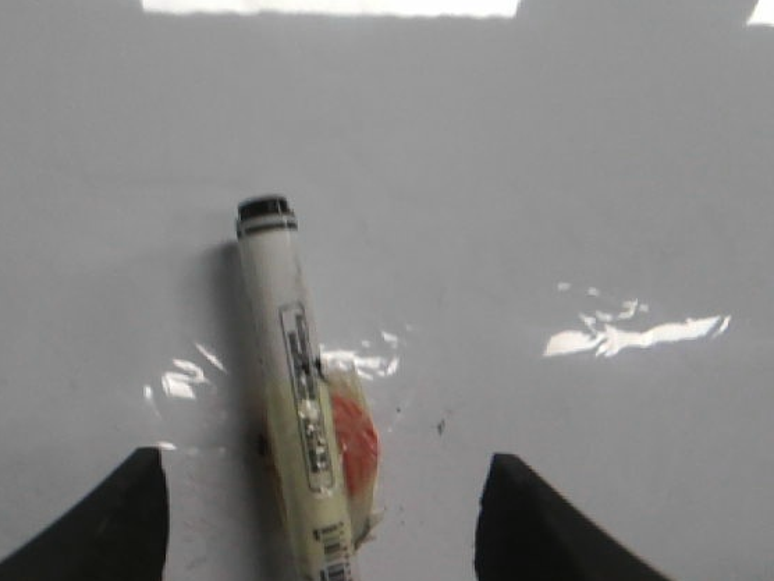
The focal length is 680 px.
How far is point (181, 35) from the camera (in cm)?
18.8
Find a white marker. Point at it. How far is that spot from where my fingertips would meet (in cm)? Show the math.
Where the fingertips would meet: pixel (327, 499), depth ≈ 11.6 cm
White marker: pixel (295, 390), depth ≈ 16.6 cm
Forward = object depth − fingertip depth = 16.6 − 11.6 = 5.0 cm
Right of the fingertips ≈ -0.8 cm
Down from the fingertips ≈ -1.2 cm
Total distance = √(forward² + right² + down²) = √(5.0² + (-0.8)² + (-1.2)²) = 5.2 cm
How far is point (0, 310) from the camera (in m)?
0.170
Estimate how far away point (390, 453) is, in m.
0.196
